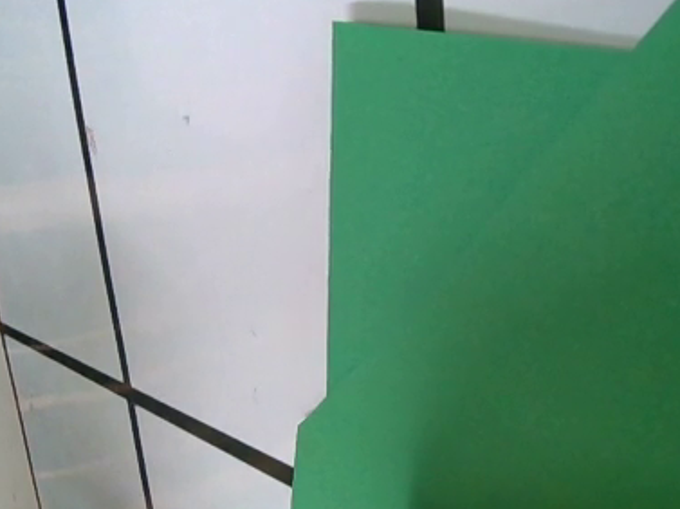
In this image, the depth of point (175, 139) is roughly 12.3 centimetres.
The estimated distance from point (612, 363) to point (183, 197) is 8.2 centimetres.
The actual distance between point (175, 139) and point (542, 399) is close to 7.8 centimetres.
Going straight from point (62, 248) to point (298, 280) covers 9.7 centimetres.
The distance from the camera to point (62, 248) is 17.8 centimetres.
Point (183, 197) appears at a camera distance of 12.5 centimetres.
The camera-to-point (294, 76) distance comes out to 9.5 centimetres.
